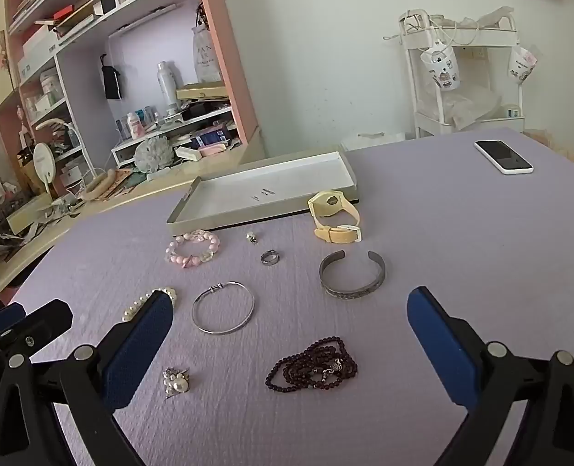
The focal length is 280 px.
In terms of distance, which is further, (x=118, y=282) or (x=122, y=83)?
(x=122, y=83)

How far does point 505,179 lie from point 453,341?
41.6cm

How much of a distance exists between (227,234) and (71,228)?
1.780 feet

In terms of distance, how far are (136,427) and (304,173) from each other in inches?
18.26

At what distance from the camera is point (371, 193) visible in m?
0.40

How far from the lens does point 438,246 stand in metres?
0.28

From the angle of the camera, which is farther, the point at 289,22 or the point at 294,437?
the point at 289,22

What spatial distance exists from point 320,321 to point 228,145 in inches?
27.16

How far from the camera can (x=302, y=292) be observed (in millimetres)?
280

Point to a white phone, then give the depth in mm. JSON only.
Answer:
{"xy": [503, 157], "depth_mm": 381}

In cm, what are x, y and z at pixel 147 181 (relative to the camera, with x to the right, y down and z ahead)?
(-42.5, -15.1, 77.7)

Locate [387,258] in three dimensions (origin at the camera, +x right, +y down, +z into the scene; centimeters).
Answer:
(10.7, 2.8, 28.9)

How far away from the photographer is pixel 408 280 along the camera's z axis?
0.26 metres

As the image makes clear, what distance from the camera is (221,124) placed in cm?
78.5

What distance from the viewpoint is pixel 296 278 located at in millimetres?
299

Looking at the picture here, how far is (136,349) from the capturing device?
7.6cm

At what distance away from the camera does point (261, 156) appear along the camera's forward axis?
962 mm

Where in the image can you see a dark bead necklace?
[314,366]
